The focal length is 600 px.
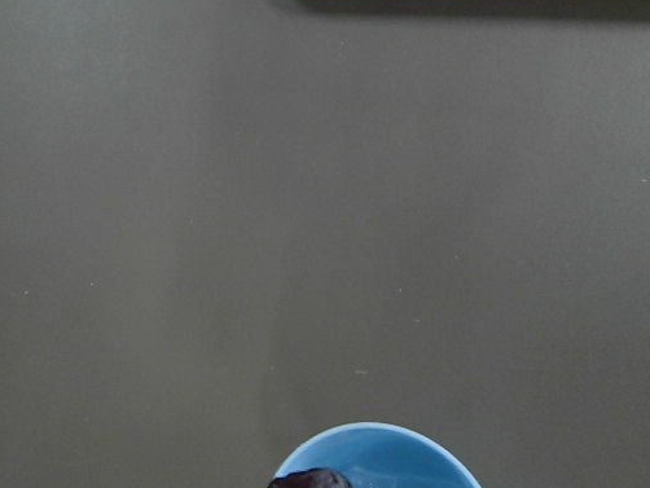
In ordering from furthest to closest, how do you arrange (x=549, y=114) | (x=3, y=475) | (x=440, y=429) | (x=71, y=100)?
(x=71, y=100)
(x=3, y=475)
(x=549, y=114)
(x=440, y=429)

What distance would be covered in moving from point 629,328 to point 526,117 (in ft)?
0.354

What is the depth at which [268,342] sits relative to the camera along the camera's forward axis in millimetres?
297

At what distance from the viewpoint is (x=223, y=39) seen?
1.137ft

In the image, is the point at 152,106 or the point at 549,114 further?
the point at 152,106

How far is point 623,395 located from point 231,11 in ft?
0.937

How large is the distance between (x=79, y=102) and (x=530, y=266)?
0.275 meters

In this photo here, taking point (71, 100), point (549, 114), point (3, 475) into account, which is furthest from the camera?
point (71, 100)

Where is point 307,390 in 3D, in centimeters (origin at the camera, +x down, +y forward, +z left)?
(7.0, 28.7, 0.8)

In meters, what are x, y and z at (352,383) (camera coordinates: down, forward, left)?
(0.066, 0.283, -0.013)

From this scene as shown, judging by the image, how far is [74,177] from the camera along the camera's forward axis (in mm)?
348

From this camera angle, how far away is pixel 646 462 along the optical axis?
0.816 feet

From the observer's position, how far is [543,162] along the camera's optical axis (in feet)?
0.942

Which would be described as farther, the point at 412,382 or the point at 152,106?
the point at 152,106

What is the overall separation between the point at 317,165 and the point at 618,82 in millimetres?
149

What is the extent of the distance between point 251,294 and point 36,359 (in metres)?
0.129

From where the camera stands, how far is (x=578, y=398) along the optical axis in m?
0.260

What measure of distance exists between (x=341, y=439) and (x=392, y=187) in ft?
0.426

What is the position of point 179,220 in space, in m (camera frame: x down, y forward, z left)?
(-0.013, 0.325, 0.080)

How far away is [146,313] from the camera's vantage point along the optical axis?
12.42 inches

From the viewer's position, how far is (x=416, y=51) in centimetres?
31.6

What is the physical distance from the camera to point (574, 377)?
0.860 feet
